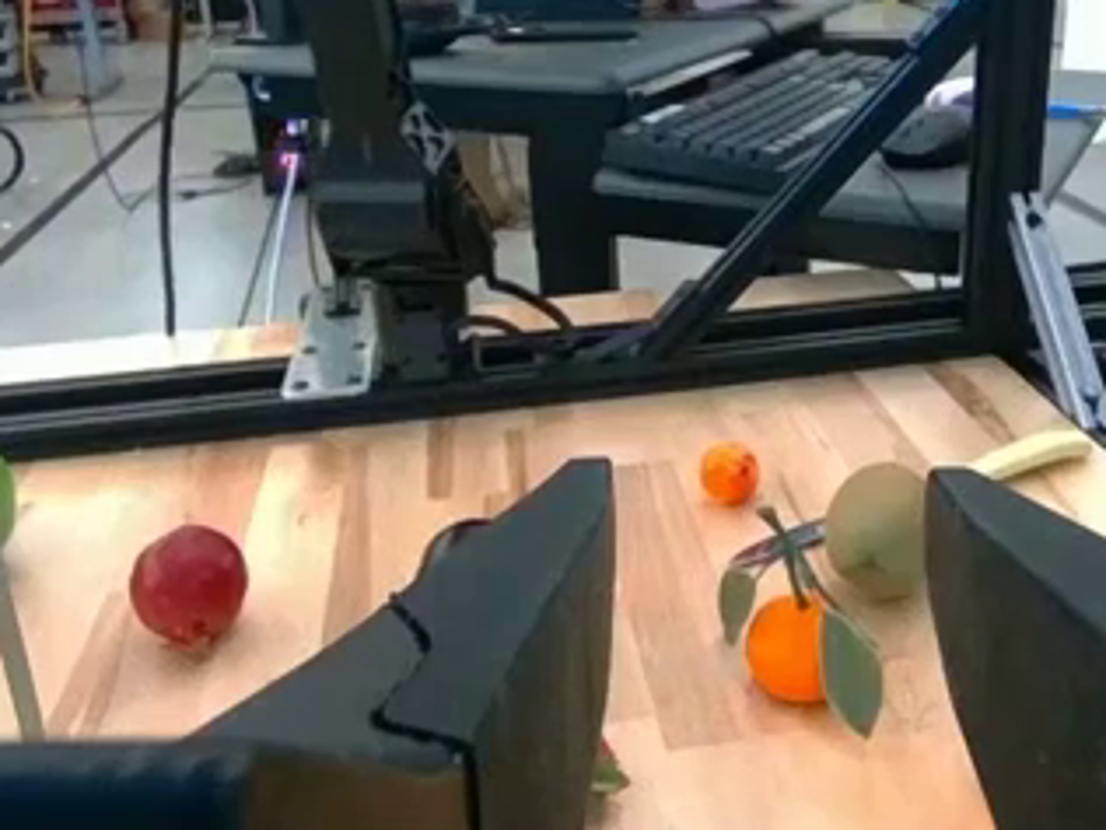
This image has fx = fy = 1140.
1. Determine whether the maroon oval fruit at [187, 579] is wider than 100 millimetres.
No
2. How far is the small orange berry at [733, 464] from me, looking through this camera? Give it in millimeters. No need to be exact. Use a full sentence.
From where the picture was taken, the small orange berry at [733, 464] is about 571 millimetres away.
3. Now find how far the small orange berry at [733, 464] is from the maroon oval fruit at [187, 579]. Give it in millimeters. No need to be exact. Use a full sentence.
The small orange berry at [733, 464] lies at a distance from the maroon oval fruit at [187, 579] of about 256 millimetres.
